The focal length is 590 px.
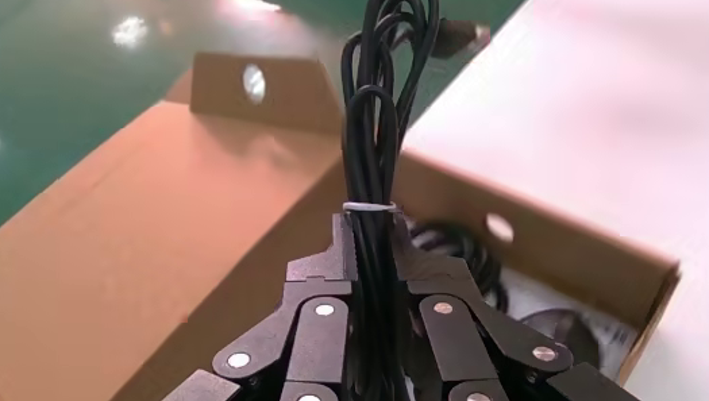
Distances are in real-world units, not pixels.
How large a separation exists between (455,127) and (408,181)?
10.1 cm

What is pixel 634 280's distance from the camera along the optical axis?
0.28 meters

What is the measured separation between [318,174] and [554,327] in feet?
0.45

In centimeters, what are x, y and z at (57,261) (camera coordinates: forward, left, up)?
(31.0, 16.1, -3.3)

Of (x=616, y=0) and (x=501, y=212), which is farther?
(x=616, y=0)

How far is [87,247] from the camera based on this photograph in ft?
1.02

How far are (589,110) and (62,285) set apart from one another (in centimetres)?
35.0

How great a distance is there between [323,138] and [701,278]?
216mm

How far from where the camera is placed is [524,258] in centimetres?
32.1

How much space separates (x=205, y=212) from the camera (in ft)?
1.01

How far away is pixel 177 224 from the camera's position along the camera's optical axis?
0.31m

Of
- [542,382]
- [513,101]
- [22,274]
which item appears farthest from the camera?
[513,101]

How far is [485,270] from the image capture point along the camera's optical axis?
31.5 cm

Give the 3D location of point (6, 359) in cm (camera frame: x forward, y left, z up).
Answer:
(27.6, 17.1, -7.8)

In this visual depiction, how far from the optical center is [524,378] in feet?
0.34

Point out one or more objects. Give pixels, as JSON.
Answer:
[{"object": "bundled black cable", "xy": [374, 134]}]

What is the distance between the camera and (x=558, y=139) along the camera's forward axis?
15.65 inches

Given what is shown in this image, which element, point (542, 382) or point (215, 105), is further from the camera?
point (215, 105)
